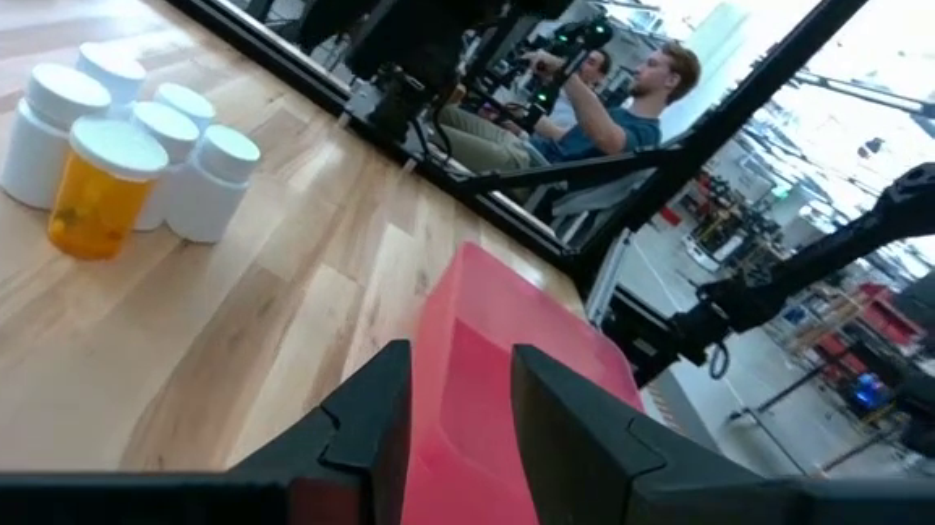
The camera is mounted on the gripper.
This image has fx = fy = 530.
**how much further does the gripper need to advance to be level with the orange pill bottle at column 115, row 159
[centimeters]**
about 16.6 centimeters

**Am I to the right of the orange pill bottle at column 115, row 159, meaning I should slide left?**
yes

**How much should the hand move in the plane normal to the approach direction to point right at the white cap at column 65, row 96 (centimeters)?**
left: 19.2 centimeters and up: 5.3 centimeters

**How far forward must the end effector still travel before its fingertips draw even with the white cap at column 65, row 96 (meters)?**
about 0.184 meters

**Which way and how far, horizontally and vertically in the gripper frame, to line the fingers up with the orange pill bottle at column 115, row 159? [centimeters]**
left: 16.2 centimeters and up: 2.3 centimeters

